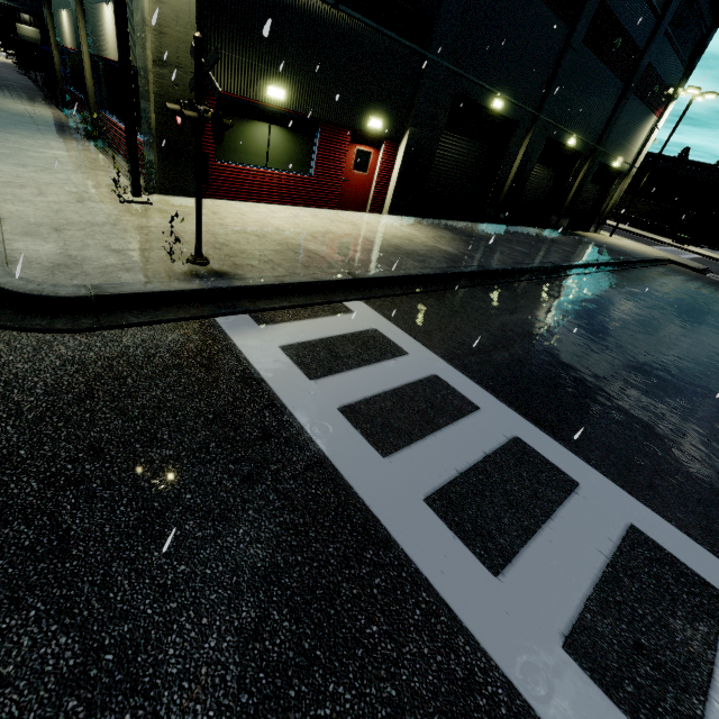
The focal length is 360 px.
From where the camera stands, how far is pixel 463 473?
383 centimetres

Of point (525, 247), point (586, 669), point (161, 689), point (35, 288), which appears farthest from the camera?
point (525, 247)

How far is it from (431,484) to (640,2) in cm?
2566

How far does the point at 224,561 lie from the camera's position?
101 inches

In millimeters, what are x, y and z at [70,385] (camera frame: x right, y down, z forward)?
(-2865, 261, 3561)

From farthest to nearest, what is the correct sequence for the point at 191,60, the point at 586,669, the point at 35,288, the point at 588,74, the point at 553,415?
1. the point at 588,74
2. the point at 191,60
3. the point at 553,415
4. the point at 35,288
5. the point at 586,669

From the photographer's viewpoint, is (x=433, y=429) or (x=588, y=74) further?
(x=588, y=74)

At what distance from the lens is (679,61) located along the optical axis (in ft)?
73.5

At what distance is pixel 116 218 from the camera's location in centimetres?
688

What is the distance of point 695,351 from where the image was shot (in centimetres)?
951

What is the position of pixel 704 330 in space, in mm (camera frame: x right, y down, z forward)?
(11141, -924, 11594)

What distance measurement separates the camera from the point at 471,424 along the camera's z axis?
180 inches

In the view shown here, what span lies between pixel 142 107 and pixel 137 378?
318 inches

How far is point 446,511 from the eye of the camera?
3.37 m

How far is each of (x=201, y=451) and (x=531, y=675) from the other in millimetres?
3035

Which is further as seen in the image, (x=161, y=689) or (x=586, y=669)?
(x=586, y=669)

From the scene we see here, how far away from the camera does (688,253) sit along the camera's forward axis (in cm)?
3859

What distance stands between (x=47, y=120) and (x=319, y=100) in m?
11.3

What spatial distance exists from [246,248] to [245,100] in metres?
4.81

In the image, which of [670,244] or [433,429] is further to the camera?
[670,244]

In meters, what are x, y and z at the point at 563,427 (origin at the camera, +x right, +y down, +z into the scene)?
(2.84, 0.95, 5.01)

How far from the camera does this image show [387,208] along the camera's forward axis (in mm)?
13812

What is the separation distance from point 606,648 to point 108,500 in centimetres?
390
